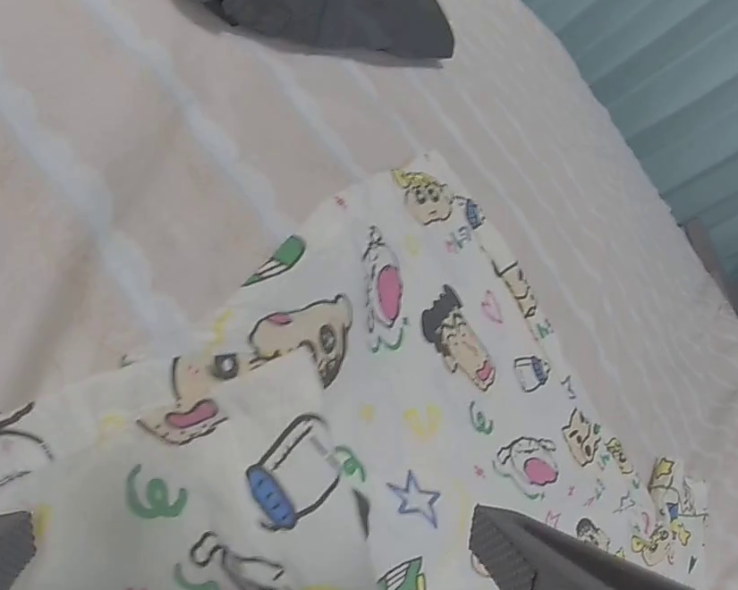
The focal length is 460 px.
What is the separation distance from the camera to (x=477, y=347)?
0.901 ft

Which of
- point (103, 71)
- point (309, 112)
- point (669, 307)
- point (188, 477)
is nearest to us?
point (188, 477)

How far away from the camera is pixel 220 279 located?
0.583 ft

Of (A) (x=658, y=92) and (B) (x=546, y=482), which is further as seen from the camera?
(A) (x=658, y=92)

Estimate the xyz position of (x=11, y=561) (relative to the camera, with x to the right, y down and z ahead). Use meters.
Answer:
(-0.069, 0.056, 0.067)

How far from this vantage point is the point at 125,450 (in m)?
0.107

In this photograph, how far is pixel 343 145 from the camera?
0.269m

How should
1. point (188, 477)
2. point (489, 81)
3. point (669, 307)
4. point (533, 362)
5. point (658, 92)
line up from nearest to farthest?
point (188, 477) → point (533, 362) → point (489, 81) → point (669, 307) → point (658, 92)

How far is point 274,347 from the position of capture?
0.154 meters

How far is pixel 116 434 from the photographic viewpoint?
0.106 meters

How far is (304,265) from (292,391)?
77 mm

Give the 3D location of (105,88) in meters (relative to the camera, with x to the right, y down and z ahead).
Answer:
(-0.112, -0.093, 0.171)

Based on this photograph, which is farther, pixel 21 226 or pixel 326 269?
pixel 326 269

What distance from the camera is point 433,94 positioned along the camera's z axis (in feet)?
1.272

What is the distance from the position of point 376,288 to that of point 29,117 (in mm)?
172

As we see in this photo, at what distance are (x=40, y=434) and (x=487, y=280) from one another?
0.271 meters

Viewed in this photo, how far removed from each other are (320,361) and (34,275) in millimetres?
105

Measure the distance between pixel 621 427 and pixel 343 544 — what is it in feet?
1.163

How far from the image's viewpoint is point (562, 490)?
28.2 centimetres

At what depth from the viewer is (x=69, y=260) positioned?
0.135m

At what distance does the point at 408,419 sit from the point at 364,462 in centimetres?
4.1

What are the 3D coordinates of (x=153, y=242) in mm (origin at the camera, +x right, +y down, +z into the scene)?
(-81, -20, 162)

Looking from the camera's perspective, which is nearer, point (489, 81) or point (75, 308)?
point (75, 308)
